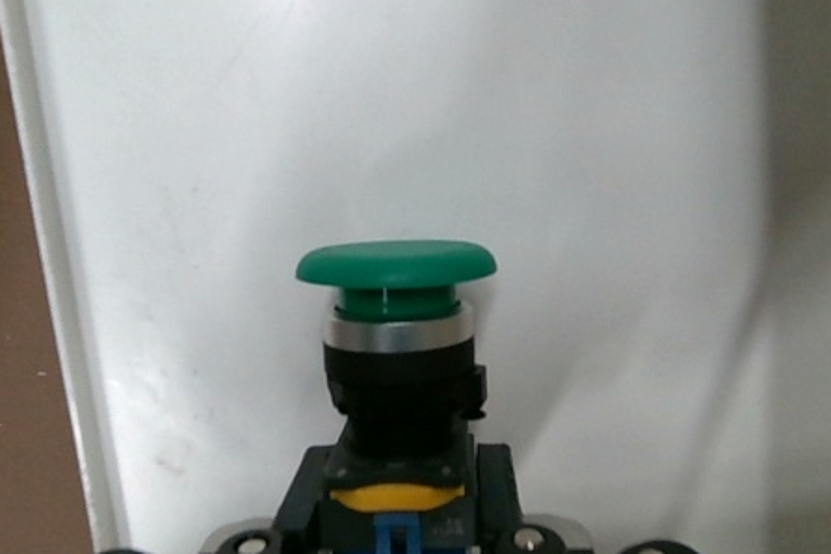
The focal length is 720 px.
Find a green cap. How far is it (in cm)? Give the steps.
Pixel: (398, 281)
Endpoints: (305, 280), (465, 280)
Size in the image = 465 − 305 = 160 px
Real size ≈ 2.9 cm
Depth = focal length × real size ÷ size in the image = 720 × 2.9 ÷ 160 = 13.1 cm
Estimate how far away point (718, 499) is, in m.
0.191
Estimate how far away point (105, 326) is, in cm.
17.4
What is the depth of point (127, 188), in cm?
17.0
